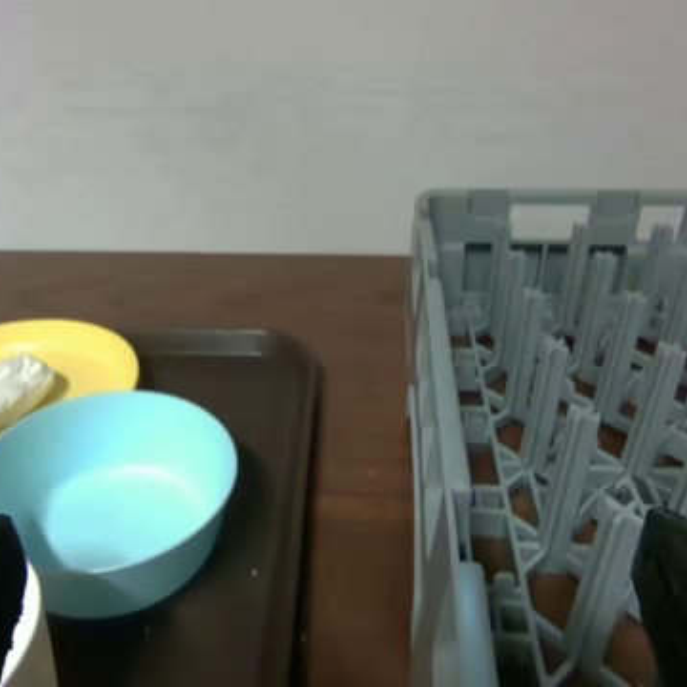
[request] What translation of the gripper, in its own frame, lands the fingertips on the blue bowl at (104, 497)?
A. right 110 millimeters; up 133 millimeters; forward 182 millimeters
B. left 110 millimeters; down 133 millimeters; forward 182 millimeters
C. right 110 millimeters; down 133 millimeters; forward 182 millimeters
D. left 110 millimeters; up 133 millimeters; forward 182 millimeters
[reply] B.
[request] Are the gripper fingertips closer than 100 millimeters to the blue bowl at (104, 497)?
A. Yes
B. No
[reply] B.
